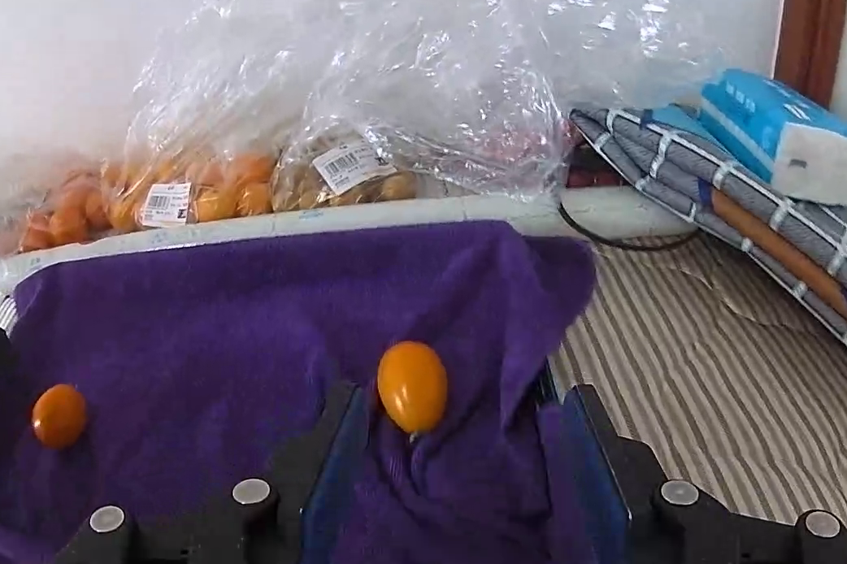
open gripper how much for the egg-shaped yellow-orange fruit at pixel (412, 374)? Approximately 31 mm.
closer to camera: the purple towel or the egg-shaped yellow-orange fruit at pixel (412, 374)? The egg-shaped yellow-orange fruit.
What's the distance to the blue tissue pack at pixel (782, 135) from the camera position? Approximately 281 mm.
